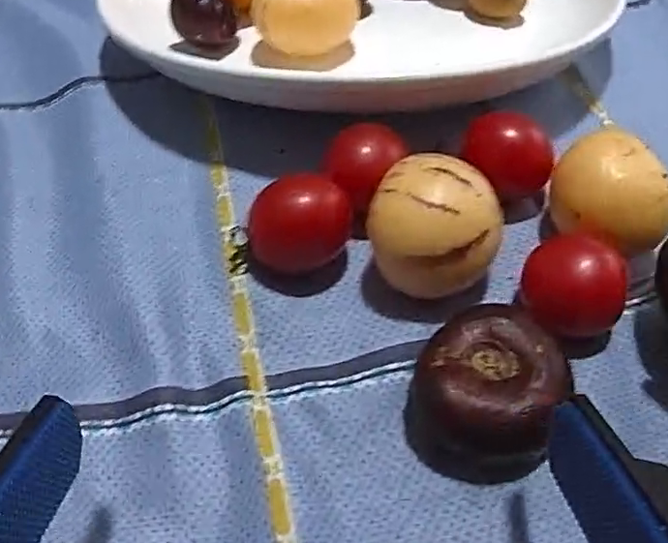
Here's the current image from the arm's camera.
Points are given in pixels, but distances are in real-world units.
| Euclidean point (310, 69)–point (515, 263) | 0.116 metres |
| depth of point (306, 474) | 0.144 metres |
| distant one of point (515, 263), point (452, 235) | Point (515, 263) |
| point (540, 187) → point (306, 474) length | 0.115 metres |
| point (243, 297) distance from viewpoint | 0.178 metres |
